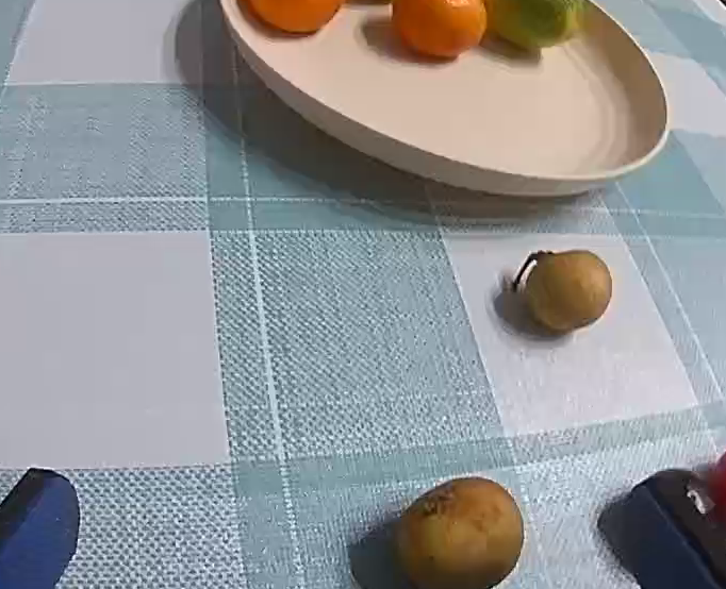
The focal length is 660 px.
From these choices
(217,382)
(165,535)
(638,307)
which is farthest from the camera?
(638,307)

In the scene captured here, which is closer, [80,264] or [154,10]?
[80,264]

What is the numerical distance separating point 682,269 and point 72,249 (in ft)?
0.711

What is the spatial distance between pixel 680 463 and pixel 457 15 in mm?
189

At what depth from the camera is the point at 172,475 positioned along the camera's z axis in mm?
147

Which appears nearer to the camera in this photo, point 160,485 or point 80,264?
point 160,485

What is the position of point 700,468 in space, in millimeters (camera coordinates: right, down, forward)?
(107, 55, 183)

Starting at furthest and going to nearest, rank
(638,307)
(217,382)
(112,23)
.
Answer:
(112,23) → (638,307) → (217,382)

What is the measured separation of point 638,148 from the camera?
0.247m

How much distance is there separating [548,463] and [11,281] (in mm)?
158

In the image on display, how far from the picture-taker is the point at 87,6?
248 mm

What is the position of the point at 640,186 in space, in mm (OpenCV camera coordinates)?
(118, -46, 259)

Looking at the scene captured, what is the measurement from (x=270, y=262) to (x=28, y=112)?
0.107 m

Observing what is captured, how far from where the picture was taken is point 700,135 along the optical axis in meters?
0.304

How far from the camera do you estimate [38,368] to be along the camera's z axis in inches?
6.04

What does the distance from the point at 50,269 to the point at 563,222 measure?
6.85 inches

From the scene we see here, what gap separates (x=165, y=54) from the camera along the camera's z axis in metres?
0.238

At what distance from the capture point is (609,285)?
0.190 metres

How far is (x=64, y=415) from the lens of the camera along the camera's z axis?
148 millimetres

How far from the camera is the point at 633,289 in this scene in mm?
221

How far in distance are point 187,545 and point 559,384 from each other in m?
0.115

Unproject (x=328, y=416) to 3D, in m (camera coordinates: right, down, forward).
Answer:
(-0.009, 0.031, 0.166)
